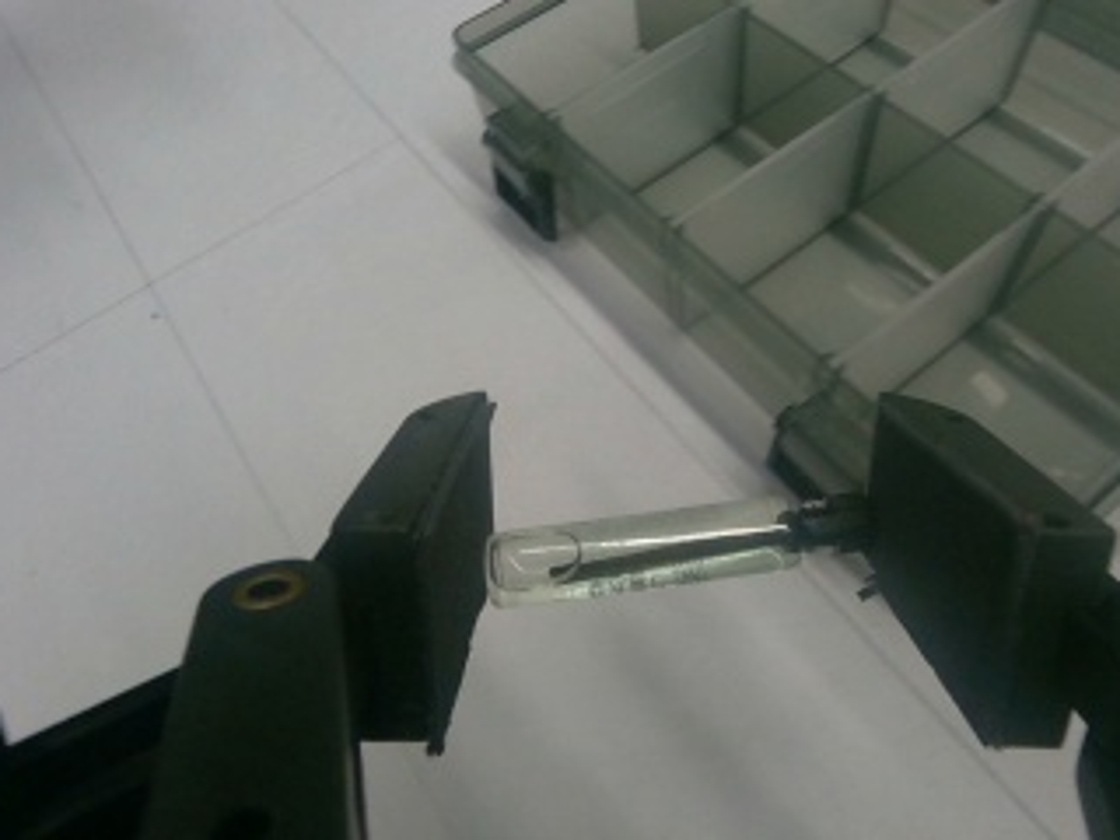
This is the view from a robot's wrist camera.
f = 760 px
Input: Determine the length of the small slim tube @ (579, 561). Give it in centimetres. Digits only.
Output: 3.4
